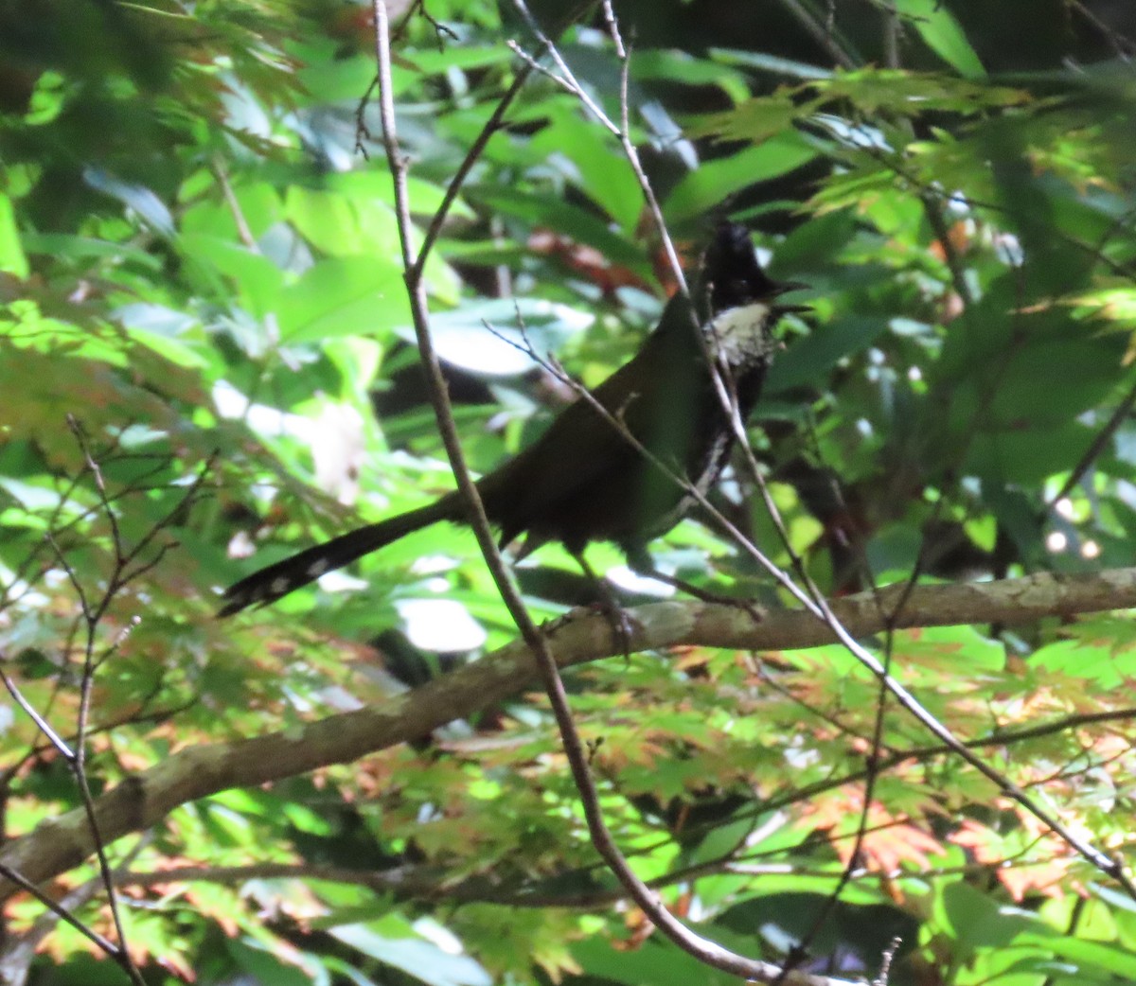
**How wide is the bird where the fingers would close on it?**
0.063 m

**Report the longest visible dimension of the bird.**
0.264 m

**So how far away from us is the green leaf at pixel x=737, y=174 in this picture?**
0.849 m

